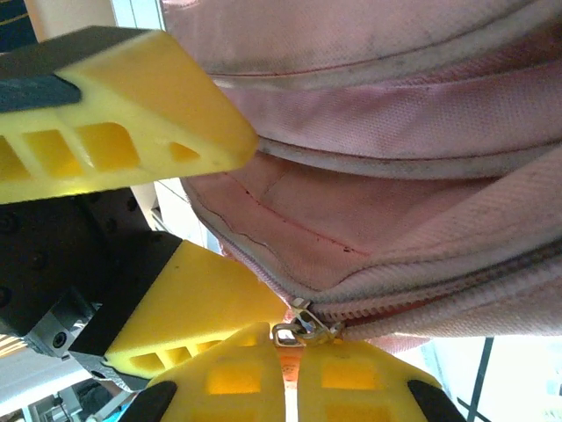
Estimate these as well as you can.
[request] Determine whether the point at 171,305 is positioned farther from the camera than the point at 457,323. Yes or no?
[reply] Yes
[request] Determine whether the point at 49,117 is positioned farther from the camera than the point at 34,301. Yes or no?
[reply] No
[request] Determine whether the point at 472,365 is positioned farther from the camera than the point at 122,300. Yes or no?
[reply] Yes
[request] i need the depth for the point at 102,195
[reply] 13.4 centimetres
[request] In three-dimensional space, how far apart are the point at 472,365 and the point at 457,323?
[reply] 14.0 centimetres
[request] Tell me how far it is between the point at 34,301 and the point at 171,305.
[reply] 4.4 centimetres
